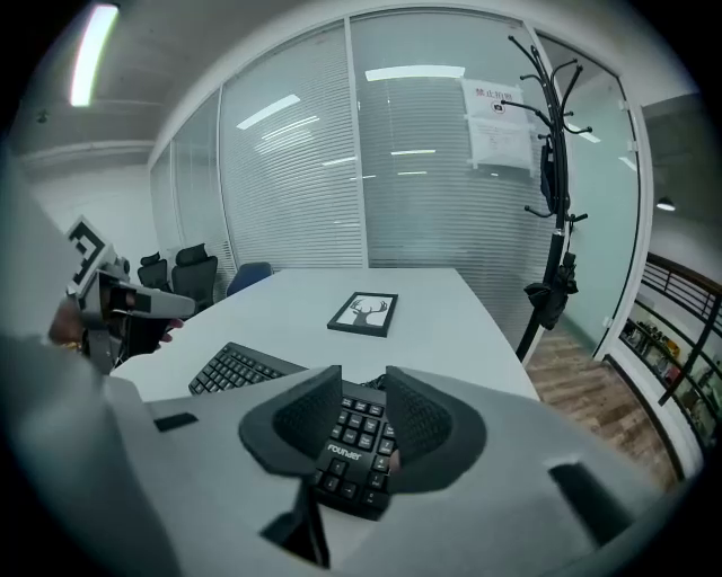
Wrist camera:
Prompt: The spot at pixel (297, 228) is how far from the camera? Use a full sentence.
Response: The camera sees the spot at pixel (297, 228) at a depth of 37.0 inches.

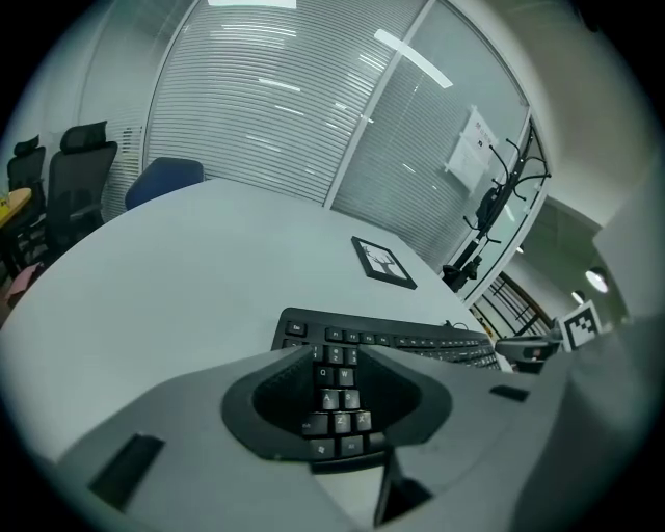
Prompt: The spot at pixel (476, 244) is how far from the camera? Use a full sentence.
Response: The camera sees the spot at pixel (476, 244) at a depth of 27.2 inches.

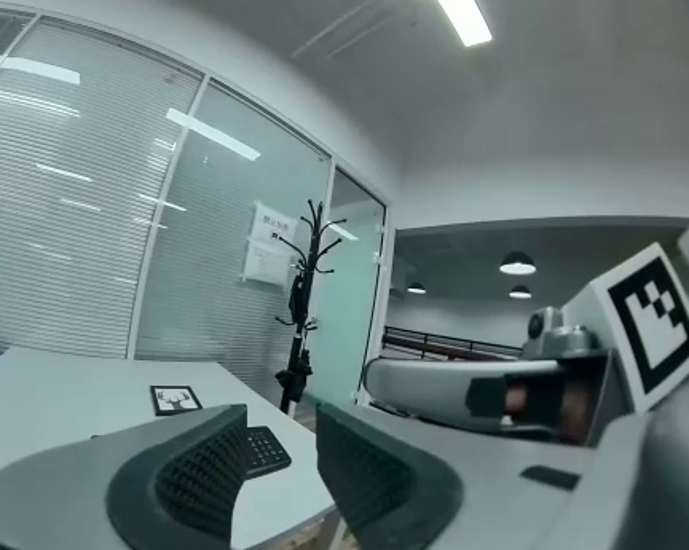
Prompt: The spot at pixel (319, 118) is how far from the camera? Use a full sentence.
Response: The camera sees the spot at pixel (319, 118) at a depth of 70.4 inches.

